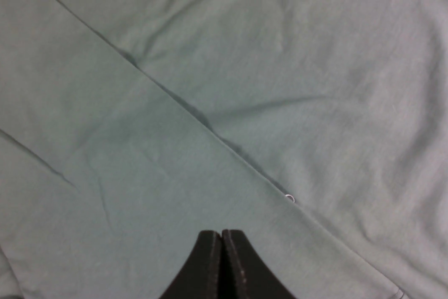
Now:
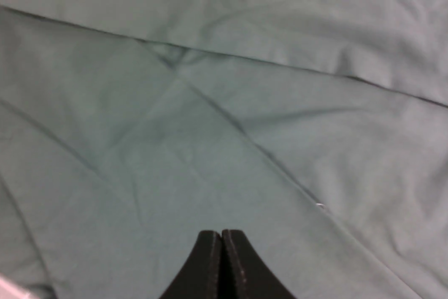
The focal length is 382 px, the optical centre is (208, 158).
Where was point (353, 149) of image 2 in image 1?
[320, 138]
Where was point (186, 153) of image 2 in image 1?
[153, 151]
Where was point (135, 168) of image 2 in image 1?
[102, 169]
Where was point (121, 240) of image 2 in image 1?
[92, 244]
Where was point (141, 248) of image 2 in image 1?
[113, 251]
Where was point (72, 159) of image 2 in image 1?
[37, 165]
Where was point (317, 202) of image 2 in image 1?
[285, 194]
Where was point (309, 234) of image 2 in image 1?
[281, 225]
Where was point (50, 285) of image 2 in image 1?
[21, 296]
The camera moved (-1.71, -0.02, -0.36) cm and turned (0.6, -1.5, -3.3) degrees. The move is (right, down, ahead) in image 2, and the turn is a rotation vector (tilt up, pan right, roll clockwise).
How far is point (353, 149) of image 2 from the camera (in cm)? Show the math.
Same point in image 1: (320, 138)
Lens distortion: small
With the camera's turn undone = (320, 138) rotated by (-0.6, 1.5, 3.3) degrees = (332, 149)
Shift in x = 332 - 353 = -21 px
Pixels from centre = 332 - 208 = 124 px
Depth = (focal length × move right - pixels from centre × move ahead) / shift = (382 × (-1.71) - 124 × (-0.36)) / (-21) = (-653.22 - (-44.64)) / (-21) = -608.58 / (-21) = 29.0 cm
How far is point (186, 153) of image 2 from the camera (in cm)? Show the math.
Same point in image 1: (153, 151)
Lens distortion: small
With the camera's turn undone = (153, 151) rotated by (-0.6, 1.5, 3.3) degrees = (164, 152)
Shift in x = 164 - 186 = -22 px
Pixels from centre = 164 - 208 = -44 px
Depth = (focal length × move right - pixels from centre × move ahead) / shift = (382 × (-1.71) - (-44) × (-0.36)) / (-22) = (-653.22 - 15.84) / (-22) = -669.06 / (-22) = 30.4 cm
